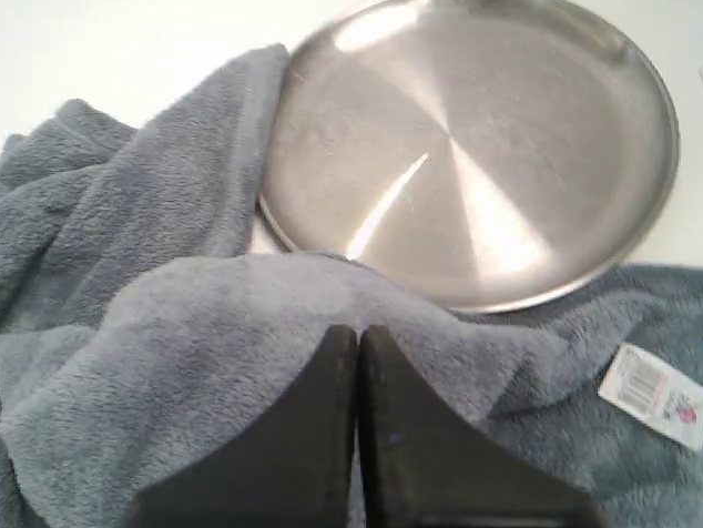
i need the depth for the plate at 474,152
35.1 cm
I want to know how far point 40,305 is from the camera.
31.3 cm
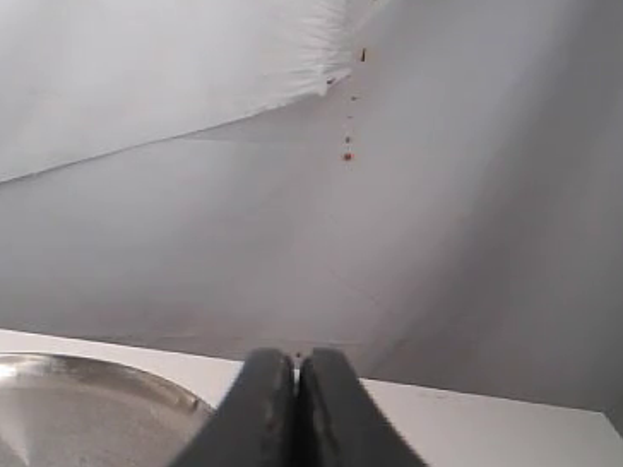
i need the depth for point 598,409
113.0 cm
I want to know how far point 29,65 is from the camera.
95.6 cm
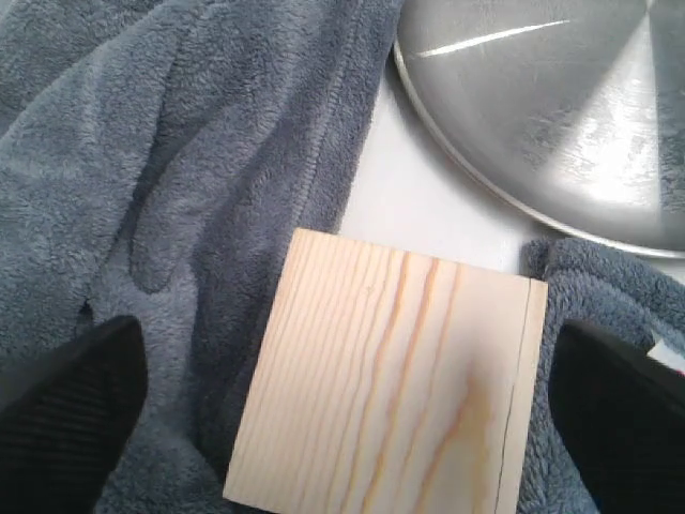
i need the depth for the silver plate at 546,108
25.8 cm
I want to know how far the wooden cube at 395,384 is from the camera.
15.3 cm
